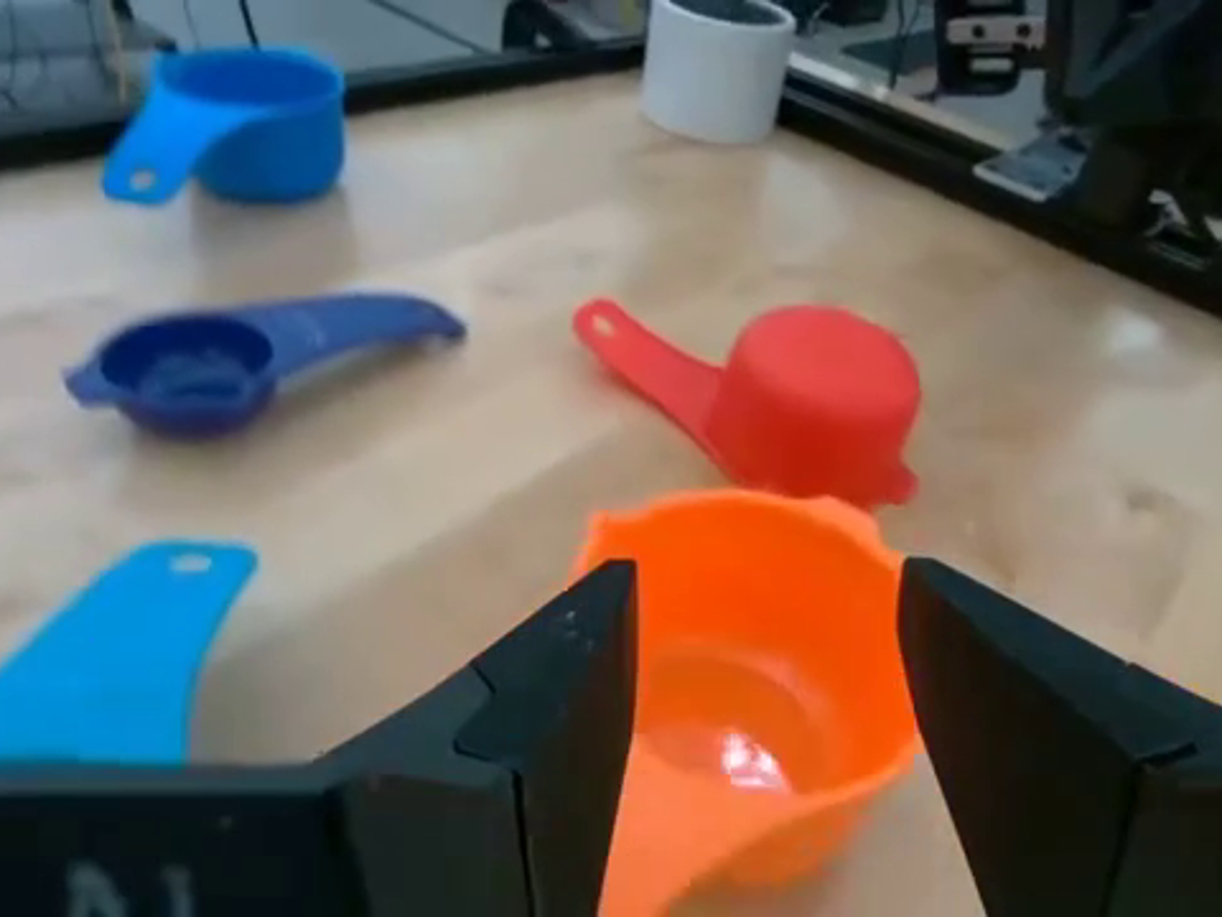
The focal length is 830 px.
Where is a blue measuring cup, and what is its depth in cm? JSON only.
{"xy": [240, 118], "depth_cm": 34.7}
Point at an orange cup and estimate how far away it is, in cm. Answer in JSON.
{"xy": [772, 717], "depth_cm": 22.4}
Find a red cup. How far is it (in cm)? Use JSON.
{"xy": [800, 416], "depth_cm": 27.7}
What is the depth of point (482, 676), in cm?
7.4
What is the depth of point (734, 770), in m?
0.212
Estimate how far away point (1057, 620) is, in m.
0.272
